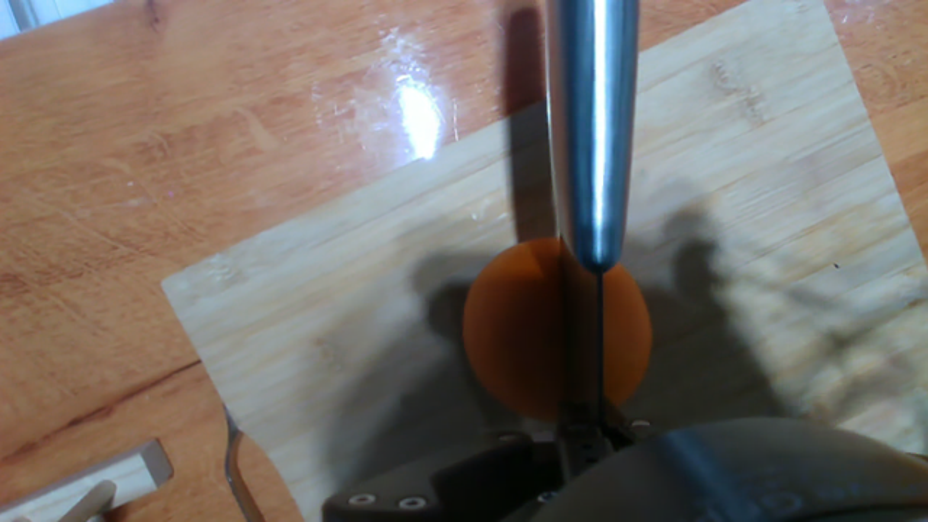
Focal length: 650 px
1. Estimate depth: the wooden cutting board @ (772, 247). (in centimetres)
31.5 centimeters.
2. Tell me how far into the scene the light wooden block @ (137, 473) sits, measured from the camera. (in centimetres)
30.5 centimeters.
